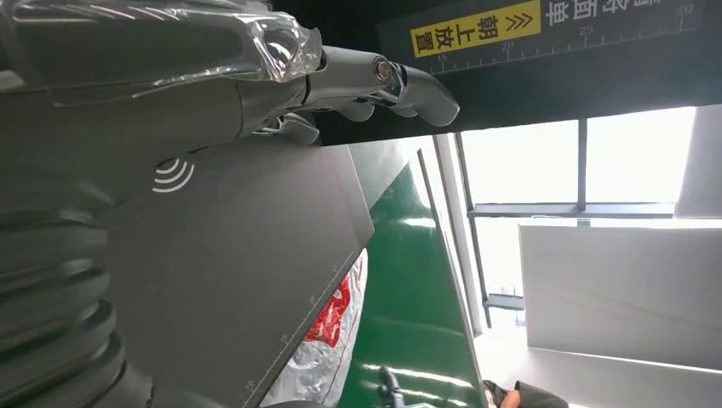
viewer distance to the spot at pixel (x=214, y=152) - 252 mm
